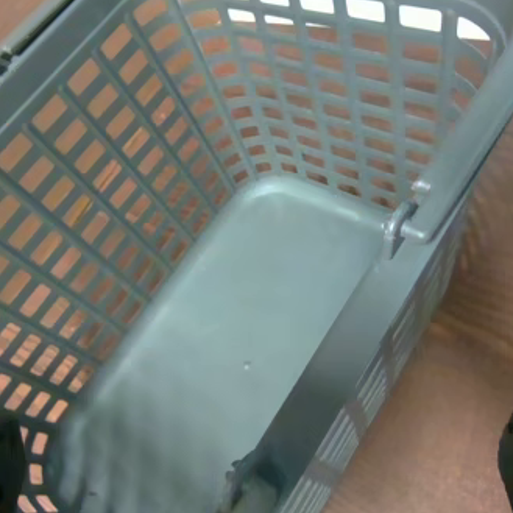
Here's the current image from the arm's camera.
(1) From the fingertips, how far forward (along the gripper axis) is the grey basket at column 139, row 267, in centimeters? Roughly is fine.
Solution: Around 34 cm.
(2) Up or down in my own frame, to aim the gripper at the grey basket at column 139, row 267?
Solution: Down.
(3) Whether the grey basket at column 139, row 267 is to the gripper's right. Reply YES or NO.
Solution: NO.
